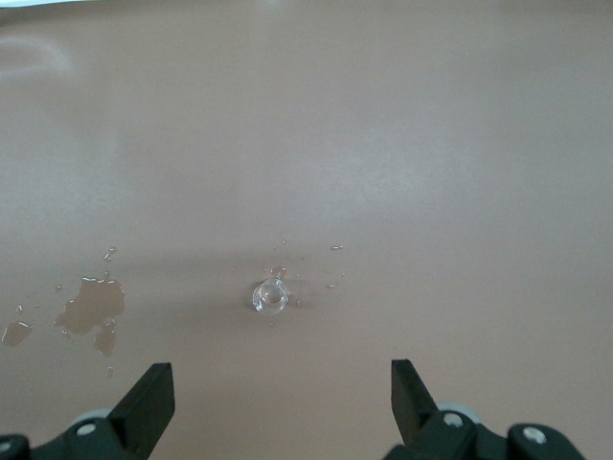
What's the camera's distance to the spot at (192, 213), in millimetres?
626 millimetres
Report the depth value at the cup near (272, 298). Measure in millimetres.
634 millimetres
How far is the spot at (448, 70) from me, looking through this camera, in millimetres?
608 millimetres
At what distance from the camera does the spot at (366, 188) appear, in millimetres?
622 millimetres
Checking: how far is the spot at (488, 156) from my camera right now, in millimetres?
615 millimetres
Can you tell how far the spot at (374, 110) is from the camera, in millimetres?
613 millimetres
